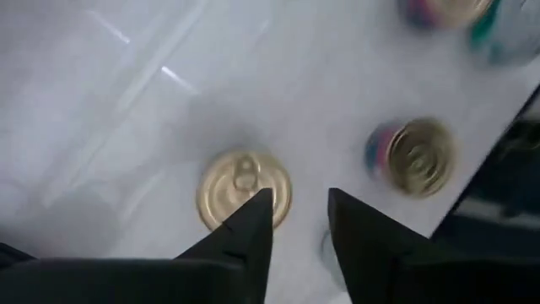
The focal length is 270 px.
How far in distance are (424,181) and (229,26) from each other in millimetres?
256

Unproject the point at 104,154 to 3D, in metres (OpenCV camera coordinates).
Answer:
(-0.155, 0.000, 0.251)

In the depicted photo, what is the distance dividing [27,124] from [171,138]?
4.63 inches

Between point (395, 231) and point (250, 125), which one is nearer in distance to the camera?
point (395, 231)

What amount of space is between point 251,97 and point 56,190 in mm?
200

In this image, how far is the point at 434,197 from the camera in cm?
35.5

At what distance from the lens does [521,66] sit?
0.355 meters

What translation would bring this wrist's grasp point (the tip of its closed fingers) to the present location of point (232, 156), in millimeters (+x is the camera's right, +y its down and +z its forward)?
(-45, -18, 129)

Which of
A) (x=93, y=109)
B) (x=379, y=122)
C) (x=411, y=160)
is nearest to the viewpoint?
(x=93, y=109)

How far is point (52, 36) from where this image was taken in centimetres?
22.6

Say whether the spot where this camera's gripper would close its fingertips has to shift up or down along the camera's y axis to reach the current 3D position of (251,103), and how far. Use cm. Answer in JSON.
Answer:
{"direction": "up", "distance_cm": 7.1}

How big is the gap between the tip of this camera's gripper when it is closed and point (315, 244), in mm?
235

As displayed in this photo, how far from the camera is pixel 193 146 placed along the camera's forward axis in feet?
0.886

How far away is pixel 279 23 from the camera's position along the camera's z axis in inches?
10.63

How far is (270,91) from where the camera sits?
0.917 feet

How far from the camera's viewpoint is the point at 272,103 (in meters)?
0.282

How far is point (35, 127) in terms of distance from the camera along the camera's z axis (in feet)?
0.767

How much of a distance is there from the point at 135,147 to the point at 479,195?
1.423ft

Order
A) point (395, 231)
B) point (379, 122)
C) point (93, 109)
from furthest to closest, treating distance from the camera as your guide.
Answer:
point (379, 122), point (93, 109), point (395, 231)

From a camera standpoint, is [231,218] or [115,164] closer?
[231,218]

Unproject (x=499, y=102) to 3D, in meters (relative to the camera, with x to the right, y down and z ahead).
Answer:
(0.299, -0.069, 0.356)

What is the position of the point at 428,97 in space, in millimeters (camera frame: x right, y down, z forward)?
(188, -69, 328)

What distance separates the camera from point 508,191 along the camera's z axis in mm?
375

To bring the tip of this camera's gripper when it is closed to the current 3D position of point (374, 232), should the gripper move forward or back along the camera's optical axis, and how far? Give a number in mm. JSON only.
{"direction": "back", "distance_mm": 42}

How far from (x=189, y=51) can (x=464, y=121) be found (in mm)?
341

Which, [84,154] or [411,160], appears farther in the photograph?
[411,160]
